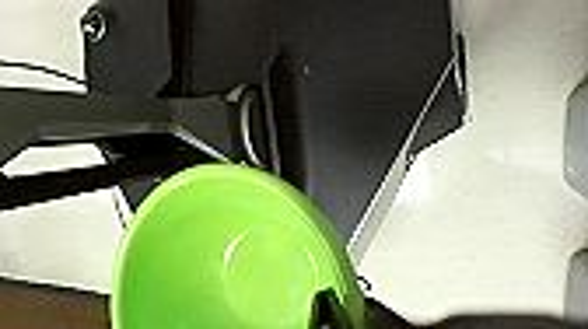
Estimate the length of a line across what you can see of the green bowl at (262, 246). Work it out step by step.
Physical size ≈ 10.8 cm
Edges: (124, 246), (341, 246)
Size in the image = 341 − 124 = 217 px
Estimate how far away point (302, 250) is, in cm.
16.5
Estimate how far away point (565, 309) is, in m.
0.606
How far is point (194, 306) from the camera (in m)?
0.170
